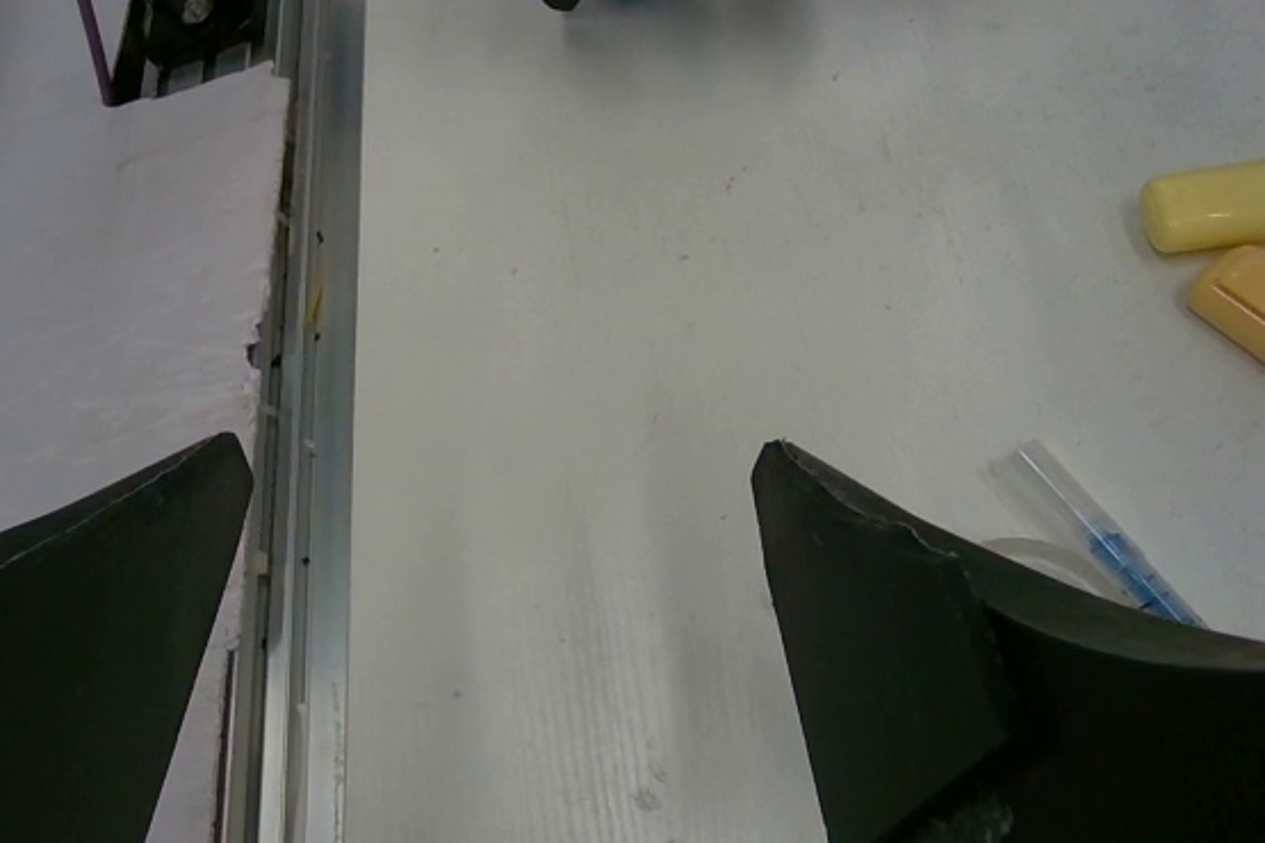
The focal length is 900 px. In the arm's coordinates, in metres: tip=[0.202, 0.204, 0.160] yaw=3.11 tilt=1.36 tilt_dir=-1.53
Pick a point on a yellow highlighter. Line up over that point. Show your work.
Yellow highlighter: pixel (1206, 208)
Where the gripper would land: (667, 619)
Gap right in the image ≈ 0.165 m
Gap up in the image ≈ 0.100 m
Image right, in the arm's axes = (cos(yaw), sin(yaw)) = (cos(3.11), sin(3.11)) = (-1.000, 0.032)
Image up, in the arm's axes = (-sin(yaw), cos(yaw)) = (-0.032, -1.000)
Move = gap right × image right + gap up × image up = 0.165 × (-1.000, 0.032) + 0.100 × (-0.032, -1.000) = (-0.168, -0.095) m
Goal = tip + move = (0.202, 0.204) + (-0.168, -0.095) = (0.034, 0.109) m
Distance to move = √((-0.168)² + (-0.095)²) = 0.193 m
Already lined up (within 0.02 m)? 0.193 ≥ 0.02, so no
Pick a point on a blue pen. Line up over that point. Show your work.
Blue pen: pixel (1095, 532)
Where the gripper would land: (667, 619)
Gap right in the image ≈ 0.120 m
Gap up in the image ≈ 0.016 m
Image right, in the arm's axes = (cos(yaw), sin(yaw)) = (cos(3.11), sin(3.11)) = (-1.000, 0.032)
Image up, in the arm's axes = (-sin(yaw), cos(yaw)) = (-0.032, -1.000)
Move = gap right × image right + gap up × image up = 0.120 × (-1.000, 0.032) + 0.016 × (-0.032, -1.000) = (-0.121, -0.012) m
Goal = tip + move = (0.202, 0.204) + (-0.121, -0.012) = (0.081, 0.192) m
Distance to move = √((-0.121)² + (-0.012)²) = 0.122 m
Already lined up (within 0.02 m)? 0.122 ≥ 0.02, so no
